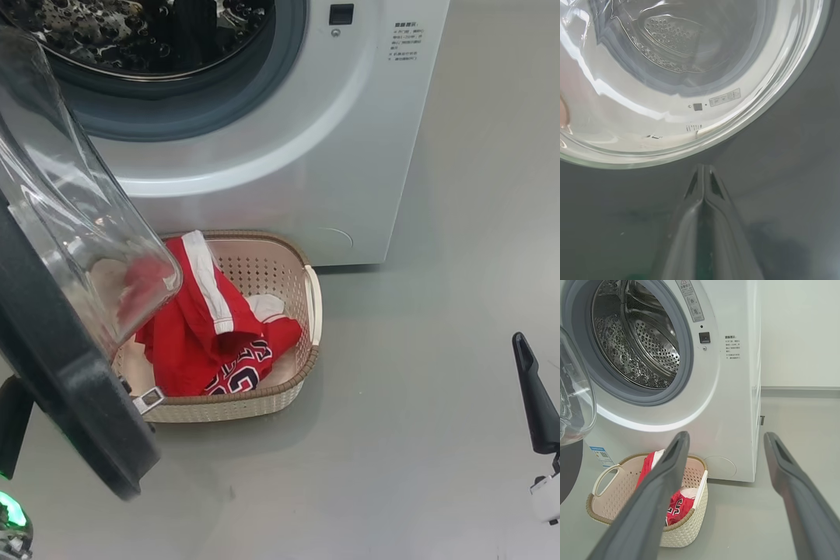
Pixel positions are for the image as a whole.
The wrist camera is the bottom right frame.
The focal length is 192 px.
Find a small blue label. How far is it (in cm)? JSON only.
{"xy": [600, 455], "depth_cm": 67.7}
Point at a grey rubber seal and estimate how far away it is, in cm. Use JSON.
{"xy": [688, 358], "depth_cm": 41.5}
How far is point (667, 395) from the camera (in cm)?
47.7
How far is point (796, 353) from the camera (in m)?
0.883
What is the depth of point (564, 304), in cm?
39.3
